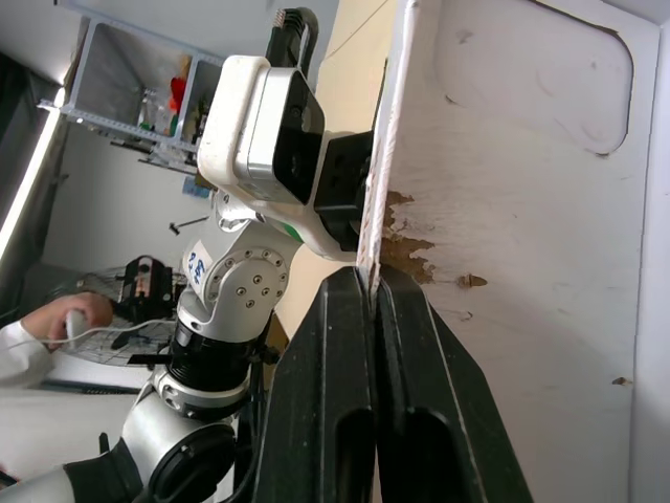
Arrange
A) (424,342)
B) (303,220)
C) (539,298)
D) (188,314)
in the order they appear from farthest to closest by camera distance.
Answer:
(188,314) > (303,220) > (539,298) > (424,342)

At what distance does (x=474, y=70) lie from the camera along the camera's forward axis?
128mm

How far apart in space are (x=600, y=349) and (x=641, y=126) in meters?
0.078

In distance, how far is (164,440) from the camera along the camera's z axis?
0.260 m

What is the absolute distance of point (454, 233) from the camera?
0.384ft

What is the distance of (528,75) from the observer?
0.437 ft

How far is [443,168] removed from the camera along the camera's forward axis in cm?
12.0

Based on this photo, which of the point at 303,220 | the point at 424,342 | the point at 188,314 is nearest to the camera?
the point at 424,342

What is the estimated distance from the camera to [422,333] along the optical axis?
0.068 metres

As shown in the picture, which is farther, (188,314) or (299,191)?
(188,314)

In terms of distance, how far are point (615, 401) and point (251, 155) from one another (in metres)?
0.132

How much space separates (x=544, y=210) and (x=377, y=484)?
0.100 m

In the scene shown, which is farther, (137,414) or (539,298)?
(137,414)

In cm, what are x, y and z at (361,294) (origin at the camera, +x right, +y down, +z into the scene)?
(0.6, 0.8, 7.7)

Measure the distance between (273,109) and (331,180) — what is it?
49 mm

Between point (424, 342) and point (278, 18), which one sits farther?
point (278, 18)

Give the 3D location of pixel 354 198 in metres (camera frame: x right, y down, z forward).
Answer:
(0.010, -0.020, 0.161)

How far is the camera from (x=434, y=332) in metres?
0.069

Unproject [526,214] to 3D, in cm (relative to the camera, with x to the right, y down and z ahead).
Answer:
(6.0, -1.1, 12.5)

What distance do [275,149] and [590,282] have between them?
0.106 metres

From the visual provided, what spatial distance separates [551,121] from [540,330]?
0.221 feet

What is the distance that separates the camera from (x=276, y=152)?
128 millimetres

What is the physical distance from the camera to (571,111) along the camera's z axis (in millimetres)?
135
